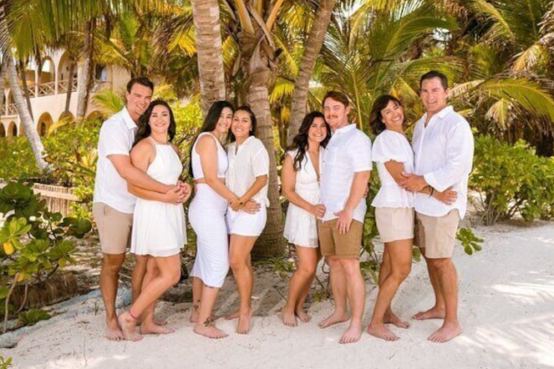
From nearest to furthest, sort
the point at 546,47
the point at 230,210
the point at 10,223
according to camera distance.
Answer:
the point at 10,223
the point at 230,210
the point at 546,47

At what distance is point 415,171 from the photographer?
3.90 meters

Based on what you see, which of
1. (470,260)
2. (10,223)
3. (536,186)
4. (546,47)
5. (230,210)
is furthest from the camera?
(546,47)

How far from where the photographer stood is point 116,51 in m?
20.8

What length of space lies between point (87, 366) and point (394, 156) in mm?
2527

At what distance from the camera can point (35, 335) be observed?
4.14 metres

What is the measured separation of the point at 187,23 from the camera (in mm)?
6998

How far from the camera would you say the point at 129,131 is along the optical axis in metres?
3.94

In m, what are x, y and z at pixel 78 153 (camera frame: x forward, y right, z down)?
(9.65, -3.60, -0.57)

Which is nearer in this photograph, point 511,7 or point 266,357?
point 266,357

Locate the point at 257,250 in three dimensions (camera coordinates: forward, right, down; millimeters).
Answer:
(6076, -218, 749)

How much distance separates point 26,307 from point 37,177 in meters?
6.92

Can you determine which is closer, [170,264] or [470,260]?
[170,264]

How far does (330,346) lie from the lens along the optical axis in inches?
150

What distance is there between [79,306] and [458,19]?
1622cm

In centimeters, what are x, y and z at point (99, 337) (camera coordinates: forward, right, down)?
(400, -132, 114)

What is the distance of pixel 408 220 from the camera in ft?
12.5

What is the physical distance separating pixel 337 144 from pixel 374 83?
5.08 metres

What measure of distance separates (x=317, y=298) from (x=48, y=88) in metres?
31.1

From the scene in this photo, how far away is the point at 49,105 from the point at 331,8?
27205mm

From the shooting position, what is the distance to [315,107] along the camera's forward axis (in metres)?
12.1

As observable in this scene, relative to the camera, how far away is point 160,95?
1703 cm

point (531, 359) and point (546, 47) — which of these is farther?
point (546, 47)
